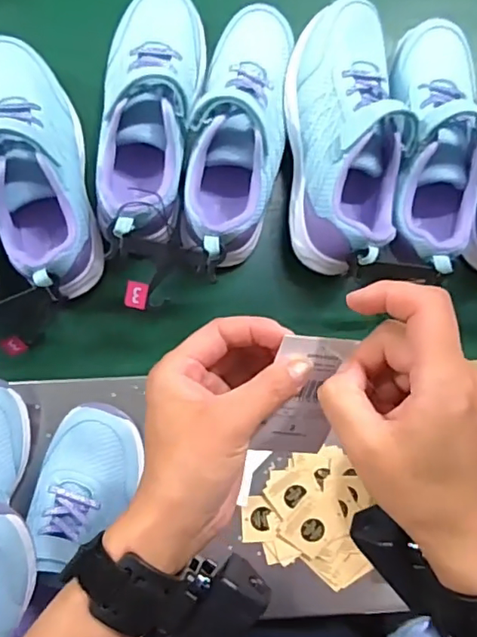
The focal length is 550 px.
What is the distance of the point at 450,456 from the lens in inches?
9.02

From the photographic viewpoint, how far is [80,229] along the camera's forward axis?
19.69 inches

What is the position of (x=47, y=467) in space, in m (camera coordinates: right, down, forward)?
(-0.165, 0.129, 0.454)

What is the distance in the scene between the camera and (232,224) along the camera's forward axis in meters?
0.50

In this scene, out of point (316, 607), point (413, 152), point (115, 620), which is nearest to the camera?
point (115, 620)

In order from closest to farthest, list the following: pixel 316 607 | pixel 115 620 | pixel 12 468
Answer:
pixel 115 620 → pixel 12 468 → pixel 316 607

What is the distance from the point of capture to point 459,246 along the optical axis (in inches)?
20.08

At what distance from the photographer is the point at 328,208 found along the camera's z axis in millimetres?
504

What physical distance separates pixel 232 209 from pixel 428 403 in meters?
0.37

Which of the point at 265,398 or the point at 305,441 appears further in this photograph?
the point at 305,441

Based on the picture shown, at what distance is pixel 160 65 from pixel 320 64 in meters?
0.14

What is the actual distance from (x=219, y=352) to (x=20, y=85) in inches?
14.84

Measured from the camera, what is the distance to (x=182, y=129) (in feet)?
1.70

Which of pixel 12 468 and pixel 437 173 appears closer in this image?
pixel 12 468

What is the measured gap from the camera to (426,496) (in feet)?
0.78

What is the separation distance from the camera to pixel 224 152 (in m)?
0.53

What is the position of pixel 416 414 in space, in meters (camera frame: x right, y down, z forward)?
(0.075, 0.041, 0.231)

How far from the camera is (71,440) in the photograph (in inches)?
18.03

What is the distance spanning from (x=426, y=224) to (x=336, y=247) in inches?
4.77

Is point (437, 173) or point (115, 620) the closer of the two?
point (115, 620)

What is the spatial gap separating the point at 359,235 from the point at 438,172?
0.370 ft

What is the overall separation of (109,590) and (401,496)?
143mm

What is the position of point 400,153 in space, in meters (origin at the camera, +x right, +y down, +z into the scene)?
(0.142, -0.142, 0.514)
